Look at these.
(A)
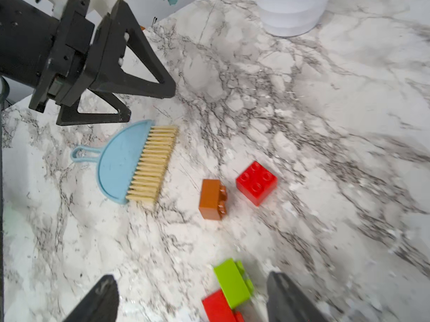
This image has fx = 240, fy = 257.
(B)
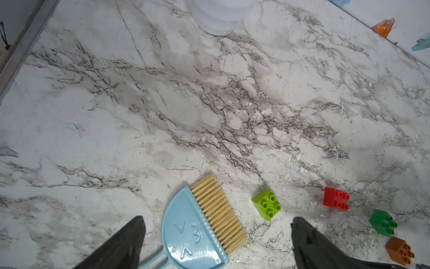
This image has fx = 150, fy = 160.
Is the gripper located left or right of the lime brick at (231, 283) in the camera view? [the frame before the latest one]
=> left
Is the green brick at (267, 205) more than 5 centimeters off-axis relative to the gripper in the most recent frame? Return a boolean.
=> true
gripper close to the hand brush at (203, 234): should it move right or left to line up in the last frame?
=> left
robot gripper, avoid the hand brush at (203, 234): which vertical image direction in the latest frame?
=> up
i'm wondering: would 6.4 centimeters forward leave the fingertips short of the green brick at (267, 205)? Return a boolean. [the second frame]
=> true
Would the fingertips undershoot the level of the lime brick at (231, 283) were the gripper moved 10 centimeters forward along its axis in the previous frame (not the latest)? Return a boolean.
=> false
